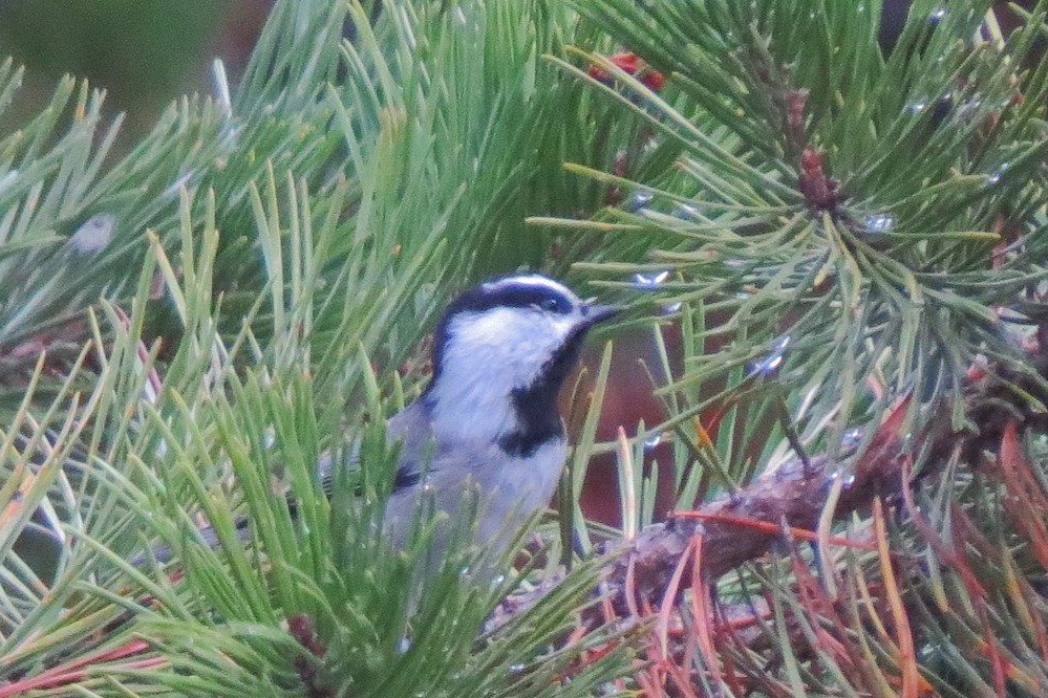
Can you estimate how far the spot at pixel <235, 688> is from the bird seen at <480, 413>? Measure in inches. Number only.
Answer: 9
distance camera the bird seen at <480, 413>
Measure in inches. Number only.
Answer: 21
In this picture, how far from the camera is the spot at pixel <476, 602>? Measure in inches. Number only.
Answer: 12
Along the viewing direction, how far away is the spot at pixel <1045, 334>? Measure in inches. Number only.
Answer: 14
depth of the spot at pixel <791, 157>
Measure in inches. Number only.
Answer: 13
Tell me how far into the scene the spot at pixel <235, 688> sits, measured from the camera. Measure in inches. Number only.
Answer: 12
